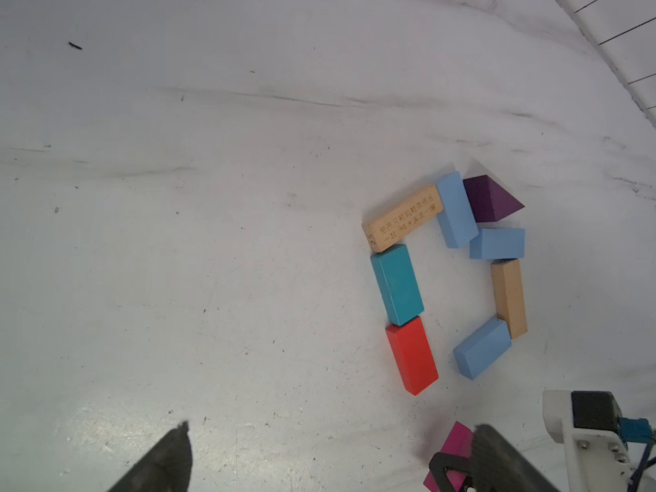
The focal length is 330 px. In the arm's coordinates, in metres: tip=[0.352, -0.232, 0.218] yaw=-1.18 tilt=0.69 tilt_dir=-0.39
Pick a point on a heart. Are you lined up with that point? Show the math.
Heart: pixel (395, 285)
Spot straight below the gripper: (193, 319)
Error right in the picture ≈ 0.189 m
Error up in the picture ≈ 0.020 m
Picture right, in the arm's axes = (cos(yaw), sin(yaw)) = (cos(-1.18), sin(-1.18)) = (0.381, -0.925)
Picture up, in the arm's axes = (-sin(yaw), cos(yaw)) = (0.925, 0.381)
Move = error right × picture right + error up × picture up = 0.189 × (0.381, -0.925) + 0.020 × (0.925, 0.381) = (0.091, -0.167) m
Target = tip + move = (0.352, -0.232) + (0.091, -0.167) = (0.443, -0.399) m
Length of the move = √(0.091² + (-0.167)²) = 0.190 m
Lined up (within 0.02 m)? 0.190 ≥ 0.02, so no
